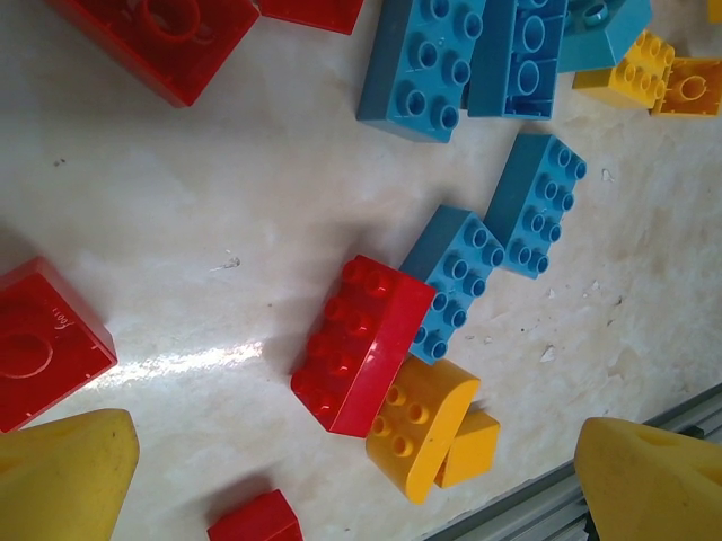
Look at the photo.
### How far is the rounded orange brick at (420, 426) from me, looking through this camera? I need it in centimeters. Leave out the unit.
19.3

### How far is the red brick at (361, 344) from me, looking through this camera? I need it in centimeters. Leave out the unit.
16.1

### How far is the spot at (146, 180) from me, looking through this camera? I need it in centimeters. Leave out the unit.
13.4

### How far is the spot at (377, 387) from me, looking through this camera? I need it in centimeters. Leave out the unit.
16.6

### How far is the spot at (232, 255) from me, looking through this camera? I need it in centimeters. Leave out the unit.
15.5

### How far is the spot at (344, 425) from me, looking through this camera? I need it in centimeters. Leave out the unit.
16.2

